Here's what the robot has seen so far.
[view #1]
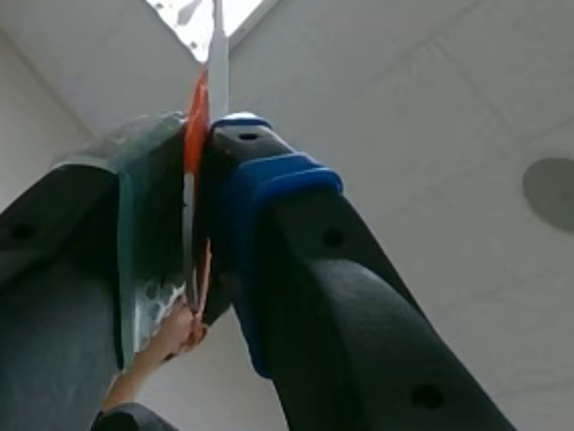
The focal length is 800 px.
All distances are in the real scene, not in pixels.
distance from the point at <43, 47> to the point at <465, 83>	4.7 feet.
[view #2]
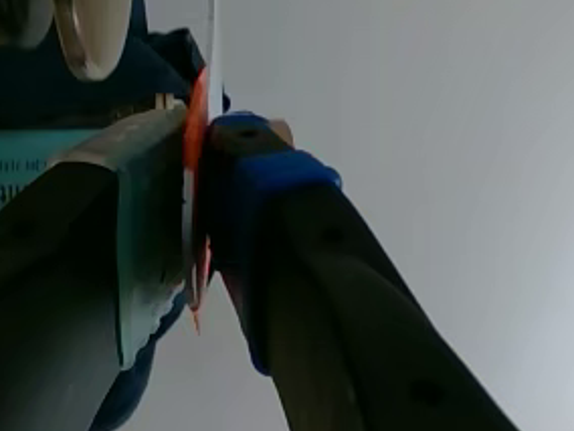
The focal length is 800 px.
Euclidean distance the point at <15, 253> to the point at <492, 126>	3.7 feet.
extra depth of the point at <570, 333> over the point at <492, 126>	1.2 feet.
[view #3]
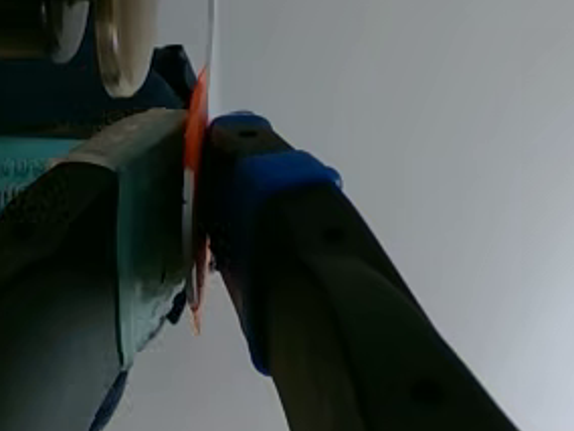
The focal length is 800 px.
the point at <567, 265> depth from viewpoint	4.3 feet.
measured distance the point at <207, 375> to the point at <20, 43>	4.6 feet.
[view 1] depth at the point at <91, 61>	7.5 feet.
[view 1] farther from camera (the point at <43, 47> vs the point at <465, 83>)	The point at <43, 47>.
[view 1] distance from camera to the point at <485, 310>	6.2 feet.
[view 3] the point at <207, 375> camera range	4.9 feet.
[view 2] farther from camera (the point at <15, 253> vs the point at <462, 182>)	The point at <462, 182>.
